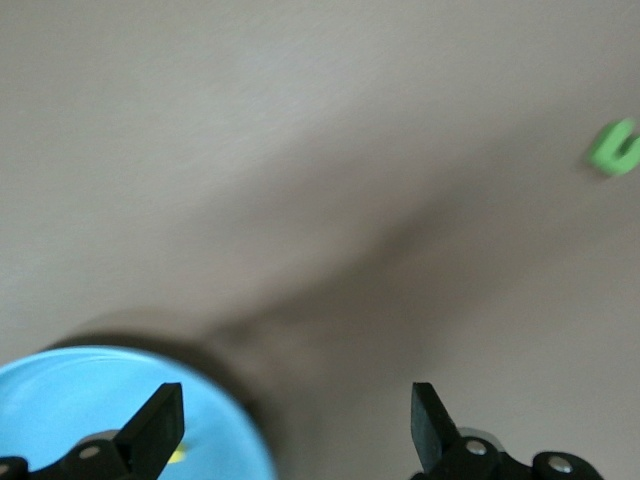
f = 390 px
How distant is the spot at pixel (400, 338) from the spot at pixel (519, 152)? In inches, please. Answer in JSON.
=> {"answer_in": 5.0}
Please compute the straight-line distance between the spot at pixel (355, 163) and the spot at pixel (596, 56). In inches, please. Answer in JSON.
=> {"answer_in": 5.4}
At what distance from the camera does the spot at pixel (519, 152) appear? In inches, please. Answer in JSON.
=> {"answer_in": 8.3}
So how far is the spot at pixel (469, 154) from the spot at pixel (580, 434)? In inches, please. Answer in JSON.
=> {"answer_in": 8.1}
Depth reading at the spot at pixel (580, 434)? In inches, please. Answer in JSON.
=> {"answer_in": 10.1}
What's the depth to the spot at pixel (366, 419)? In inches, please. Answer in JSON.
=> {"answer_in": 9.9}
